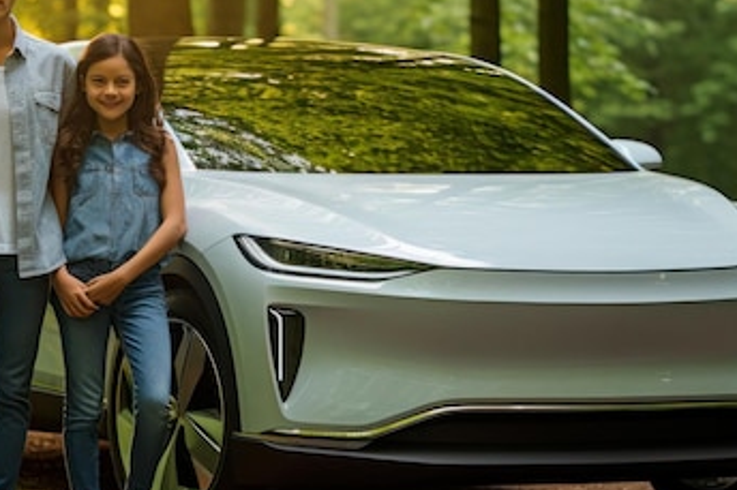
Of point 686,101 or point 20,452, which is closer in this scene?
point 20,452

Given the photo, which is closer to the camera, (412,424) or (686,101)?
(412,424)

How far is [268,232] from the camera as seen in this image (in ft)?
24.2

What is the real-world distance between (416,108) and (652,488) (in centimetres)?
198

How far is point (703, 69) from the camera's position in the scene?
186 feet

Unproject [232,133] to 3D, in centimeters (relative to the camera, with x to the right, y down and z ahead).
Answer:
(-47, -39, 828)

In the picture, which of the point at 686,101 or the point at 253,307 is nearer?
the point at 253,307

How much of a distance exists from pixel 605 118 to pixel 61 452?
45159 millimetres

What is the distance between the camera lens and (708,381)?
7434 mm

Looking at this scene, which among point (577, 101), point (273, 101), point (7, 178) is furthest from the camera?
point (577, 101)

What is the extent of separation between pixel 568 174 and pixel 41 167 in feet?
7.25

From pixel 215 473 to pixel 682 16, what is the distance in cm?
4979

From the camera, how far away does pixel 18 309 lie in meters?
7.03

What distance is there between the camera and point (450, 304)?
7166 mm

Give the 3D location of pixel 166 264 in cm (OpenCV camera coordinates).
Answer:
(-65, 6, 770)

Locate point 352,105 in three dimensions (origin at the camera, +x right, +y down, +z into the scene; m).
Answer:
(-0.06, -0.50, 8.64)

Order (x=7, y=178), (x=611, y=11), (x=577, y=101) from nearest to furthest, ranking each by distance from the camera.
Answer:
(x=7, y=178) < (x=611, y=11) < (x=577, y=101)

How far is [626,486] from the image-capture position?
9.79 m

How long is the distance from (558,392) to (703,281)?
600 millimetres

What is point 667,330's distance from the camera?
7347mm

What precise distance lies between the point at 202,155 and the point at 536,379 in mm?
1551

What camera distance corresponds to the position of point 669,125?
57.9m

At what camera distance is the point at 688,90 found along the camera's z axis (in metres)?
57.0
